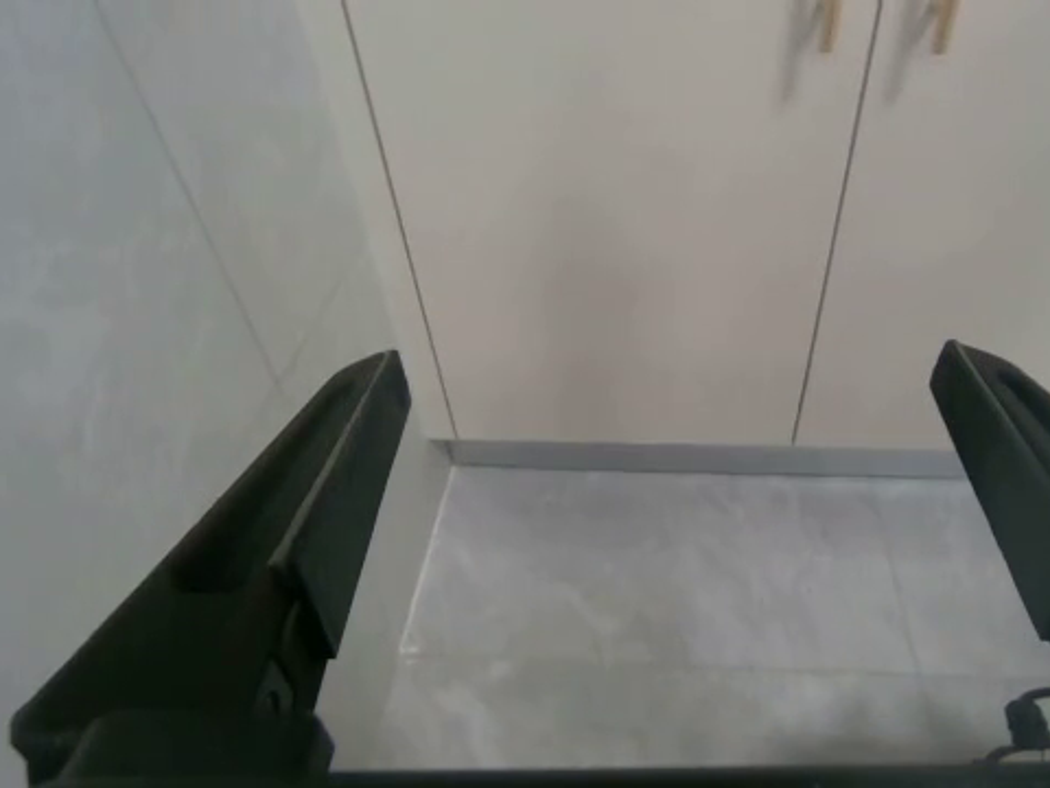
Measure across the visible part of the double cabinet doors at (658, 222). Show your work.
Real size ≈ 37.0 cm
Edge pixels: (403, 222), (834, 222)
Size in the image = 834 - 403 = 431 px
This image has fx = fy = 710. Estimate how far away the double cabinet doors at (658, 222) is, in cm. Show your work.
Distance from the camera = focal length · real size / size in the image = 710 · 37.0 / 431 = 61.0 cm
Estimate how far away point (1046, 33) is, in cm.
50.3
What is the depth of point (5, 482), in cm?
31.5
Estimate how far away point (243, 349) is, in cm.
47.6
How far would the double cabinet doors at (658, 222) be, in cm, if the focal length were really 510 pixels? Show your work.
Distance from the camera = focal length · real size / size in the image = 510 · 37.0 / 431 = 43.8 cm
